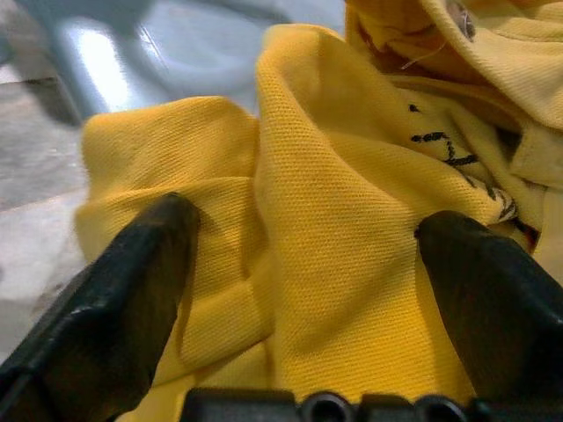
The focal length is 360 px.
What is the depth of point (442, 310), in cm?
9.1
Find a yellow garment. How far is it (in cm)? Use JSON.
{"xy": [313, 192], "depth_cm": 9.1}
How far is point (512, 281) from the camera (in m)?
0.07
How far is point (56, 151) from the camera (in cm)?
81.7
